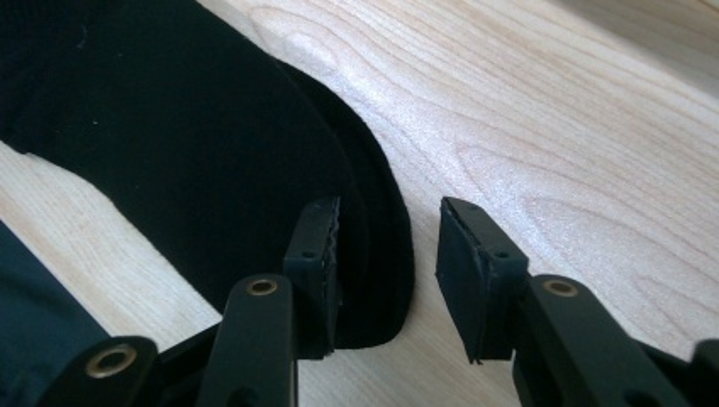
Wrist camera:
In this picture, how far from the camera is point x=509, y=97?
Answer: 5.0 in
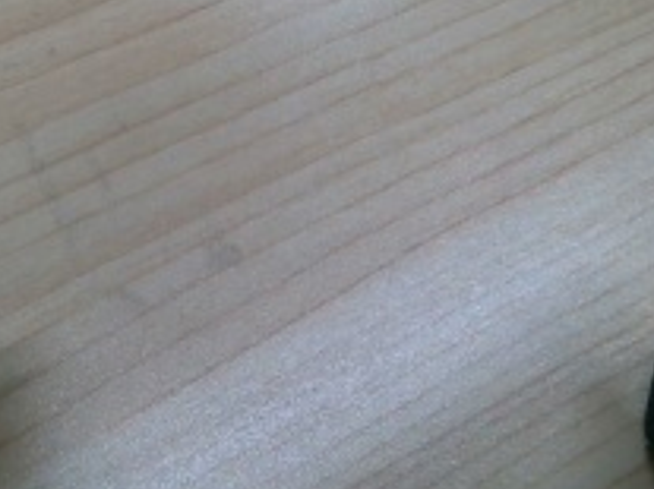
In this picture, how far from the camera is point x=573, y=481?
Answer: 3.8 in
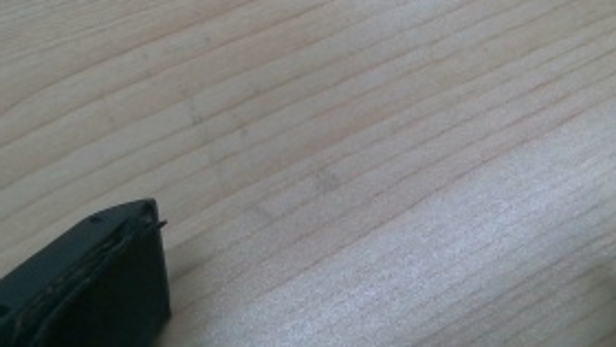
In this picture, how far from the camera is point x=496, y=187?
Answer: 4.1 in
